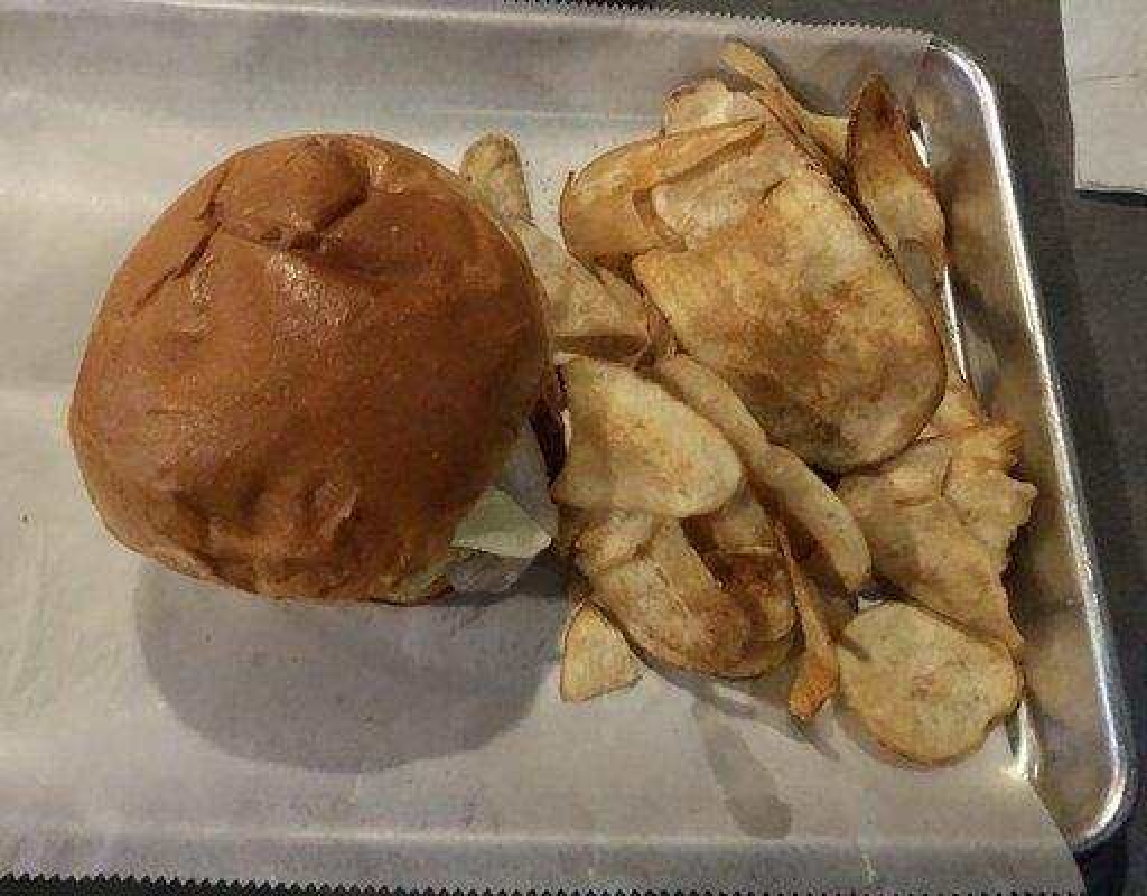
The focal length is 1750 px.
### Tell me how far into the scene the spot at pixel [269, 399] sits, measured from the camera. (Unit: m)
0.398 m

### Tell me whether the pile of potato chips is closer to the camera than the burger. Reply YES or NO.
NO

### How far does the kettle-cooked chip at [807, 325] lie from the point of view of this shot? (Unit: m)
0.479 m

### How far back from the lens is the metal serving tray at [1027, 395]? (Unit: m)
0.517 m

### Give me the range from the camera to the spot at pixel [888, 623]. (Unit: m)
0.480 m

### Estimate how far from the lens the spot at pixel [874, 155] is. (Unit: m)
0.517 m

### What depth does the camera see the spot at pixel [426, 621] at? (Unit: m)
0.488 m

